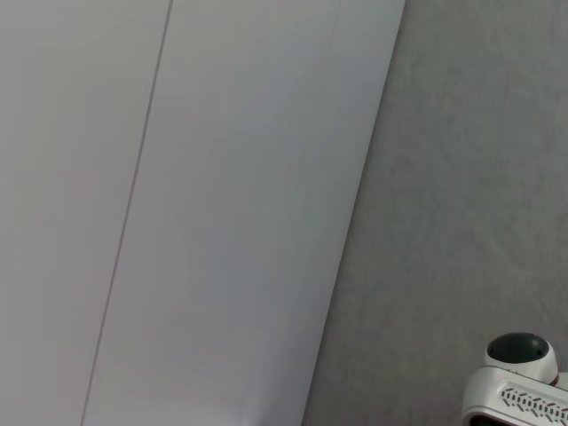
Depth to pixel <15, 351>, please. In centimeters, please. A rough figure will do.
39 cm
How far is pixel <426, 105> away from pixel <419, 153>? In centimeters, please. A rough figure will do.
9 cm
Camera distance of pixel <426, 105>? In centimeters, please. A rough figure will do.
104 cm
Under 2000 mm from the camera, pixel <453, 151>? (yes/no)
yes
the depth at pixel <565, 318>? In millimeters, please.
961 mm
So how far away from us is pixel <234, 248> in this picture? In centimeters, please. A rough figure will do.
67 cm
